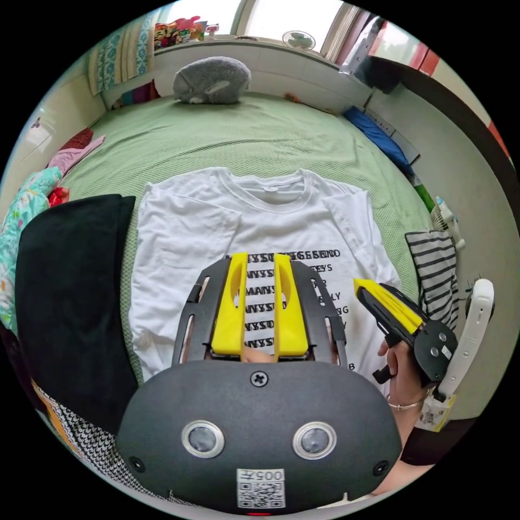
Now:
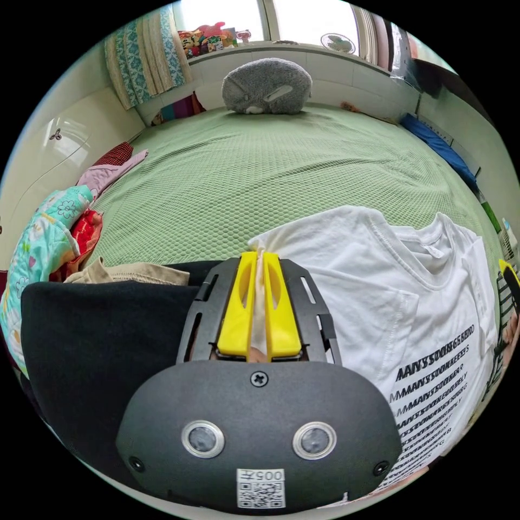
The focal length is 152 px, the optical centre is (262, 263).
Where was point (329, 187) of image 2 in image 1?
[209, 159]
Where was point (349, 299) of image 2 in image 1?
[189, 211]
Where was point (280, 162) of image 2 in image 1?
[187, 145]
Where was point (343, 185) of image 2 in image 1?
[220, 157]
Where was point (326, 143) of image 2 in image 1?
[233, 129]
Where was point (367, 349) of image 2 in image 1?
[198, 237]
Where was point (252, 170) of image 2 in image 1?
[167, 152]
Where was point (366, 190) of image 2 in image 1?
[237, 158]
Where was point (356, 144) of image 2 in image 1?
[263, 128]
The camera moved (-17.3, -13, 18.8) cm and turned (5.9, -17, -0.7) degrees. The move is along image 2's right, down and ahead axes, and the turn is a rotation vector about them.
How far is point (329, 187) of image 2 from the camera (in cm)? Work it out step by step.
In image 1: (209, 159)
Lens distortion: too large to triangulate
Depth ≈ 27.0 cm
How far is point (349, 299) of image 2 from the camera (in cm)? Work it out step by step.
In image 1: (189, 211)
Lens distortion: too large to triangulate
Depth ≈ 16.8 cm
